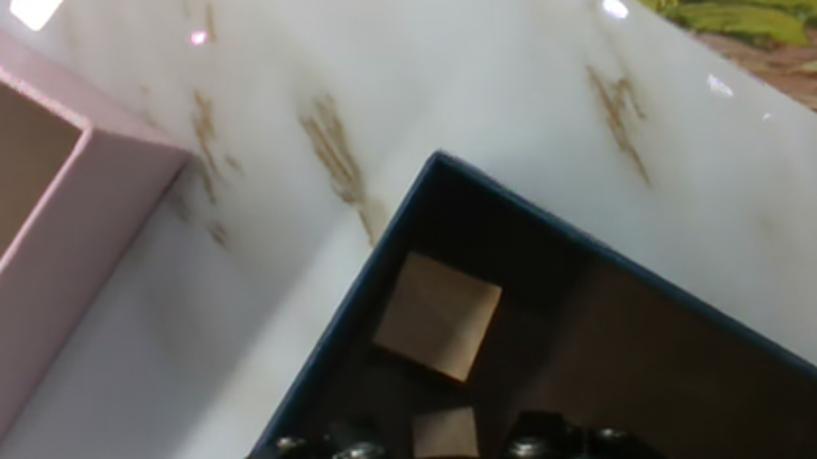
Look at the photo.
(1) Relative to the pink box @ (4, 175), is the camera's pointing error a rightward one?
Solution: Yes
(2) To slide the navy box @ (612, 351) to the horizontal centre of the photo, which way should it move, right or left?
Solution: Left
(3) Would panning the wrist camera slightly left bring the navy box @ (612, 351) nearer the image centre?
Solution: No
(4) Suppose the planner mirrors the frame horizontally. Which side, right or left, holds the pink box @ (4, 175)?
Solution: Right
